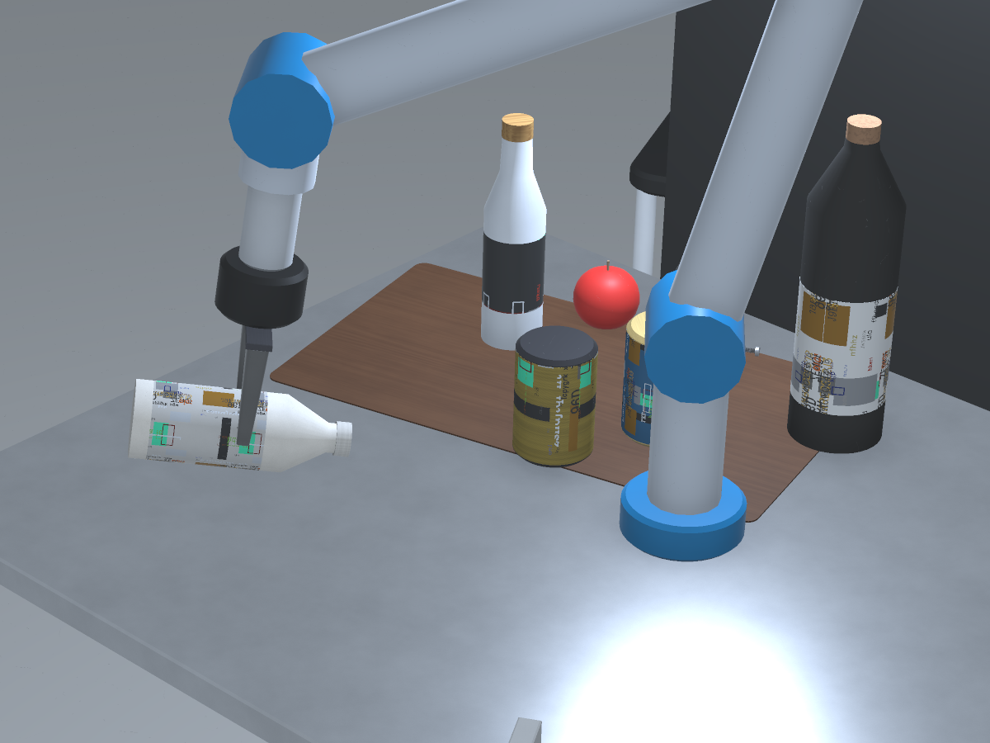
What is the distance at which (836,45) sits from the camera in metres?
2.092

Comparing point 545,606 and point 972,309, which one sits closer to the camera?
point 545,606

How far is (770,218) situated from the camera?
2166 millimetres

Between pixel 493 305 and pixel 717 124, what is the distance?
550mm

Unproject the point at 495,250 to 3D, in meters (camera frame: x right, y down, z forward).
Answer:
(0.000, -0.116, 2.576)

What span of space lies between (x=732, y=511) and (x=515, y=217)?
0.410 m

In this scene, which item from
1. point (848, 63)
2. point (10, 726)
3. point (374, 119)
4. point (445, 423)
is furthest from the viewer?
point (374, 119)

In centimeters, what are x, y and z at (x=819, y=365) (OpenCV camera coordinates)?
(29.3, -0.6, 242.5)

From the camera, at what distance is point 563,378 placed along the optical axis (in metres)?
2.379

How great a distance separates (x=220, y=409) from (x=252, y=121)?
0.273 metres

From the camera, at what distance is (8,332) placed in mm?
4158

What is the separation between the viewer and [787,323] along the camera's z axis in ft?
10.092

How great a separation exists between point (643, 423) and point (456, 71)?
1.518ft

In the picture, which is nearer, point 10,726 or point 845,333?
point 845,333

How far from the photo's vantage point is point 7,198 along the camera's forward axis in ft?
15.033

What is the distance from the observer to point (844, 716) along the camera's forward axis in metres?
2.106

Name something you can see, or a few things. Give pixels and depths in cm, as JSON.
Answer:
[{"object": "bottle", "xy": [847, 297], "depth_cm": 238.5}]

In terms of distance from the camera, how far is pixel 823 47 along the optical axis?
2086 mm
